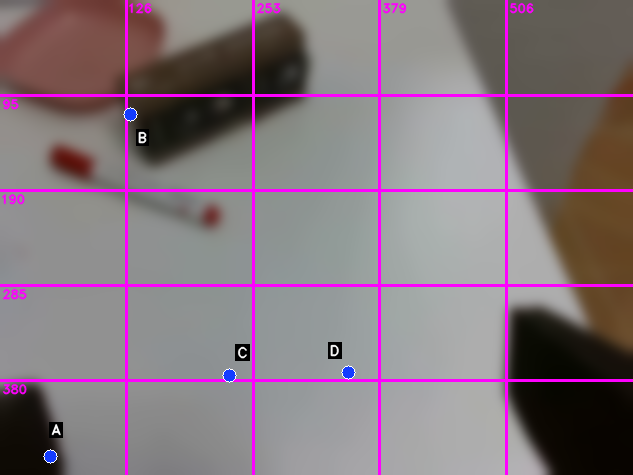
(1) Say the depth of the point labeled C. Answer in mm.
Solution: 368 mm
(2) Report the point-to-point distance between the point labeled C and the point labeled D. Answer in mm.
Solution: 88 mm
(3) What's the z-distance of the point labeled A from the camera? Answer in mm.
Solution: 111 mm
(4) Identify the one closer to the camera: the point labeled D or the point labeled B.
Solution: the point labeled D
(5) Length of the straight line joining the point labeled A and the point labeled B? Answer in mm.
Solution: 415 mm
